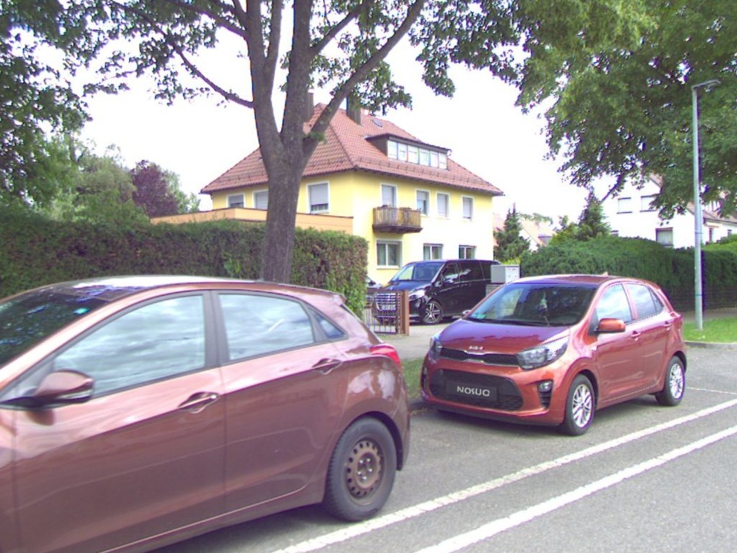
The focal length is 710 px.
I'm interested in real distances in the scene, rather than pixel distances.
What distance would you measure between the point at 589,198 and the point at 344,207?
16.1 metres

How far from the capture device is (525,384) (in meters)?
6.92

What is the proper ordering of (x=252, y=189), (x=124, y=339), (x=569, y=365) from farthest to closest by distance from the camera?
1. (x=252, y=189)
2. (x=569, y=365)
3. (x=124, y=339)

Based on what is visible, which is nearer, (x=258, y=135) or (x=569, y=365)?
(x=569, y=365)

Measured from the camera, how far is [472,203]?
149 feet

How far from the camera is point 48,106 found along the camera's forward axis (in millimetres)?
9966

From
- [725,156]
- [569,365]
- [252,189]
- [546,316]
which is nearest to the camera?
[569,365]

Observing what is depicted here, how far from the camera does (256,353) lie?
14.4ft

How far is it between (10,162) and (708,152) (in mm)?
19004

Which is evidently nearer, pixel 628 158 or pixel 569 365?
pixel 569 365

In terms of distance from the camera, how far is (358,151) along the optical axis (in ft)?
121

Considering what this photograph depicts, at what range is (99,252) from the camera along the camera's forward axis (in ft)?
32.0

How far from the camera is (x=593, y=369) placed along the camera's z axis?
7.41m

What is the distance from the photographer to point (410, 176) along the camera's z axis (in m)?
38.4

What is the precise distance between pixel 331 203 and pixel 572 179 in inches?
497

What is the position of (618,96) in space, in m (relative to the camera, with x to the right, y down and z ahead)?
(7.67, -5.46, 23.95)

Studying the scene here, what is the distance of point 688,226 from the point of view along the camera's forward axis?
63405 millimetres

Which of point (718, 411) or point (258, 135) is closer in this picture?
point (258, 135)

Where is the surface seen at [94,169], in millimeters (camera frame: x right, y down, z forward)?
(-16094, -6085, 39756)

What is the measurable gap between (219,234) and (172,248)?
1014 millimetres

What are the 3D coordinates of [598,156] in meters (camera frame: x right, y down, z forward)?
(7.96, -4.09, 26.91)

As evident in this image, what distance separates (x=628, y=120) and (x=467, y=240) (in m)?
20.5

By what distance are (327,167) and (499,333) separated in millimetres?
29448
